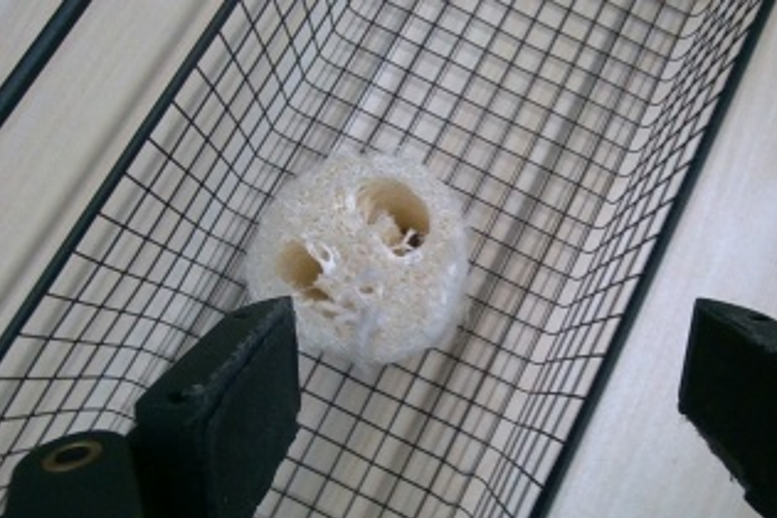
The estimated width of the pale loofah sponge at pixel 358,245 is 6cm.
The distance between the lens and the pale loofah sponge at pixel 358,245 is 15cm.
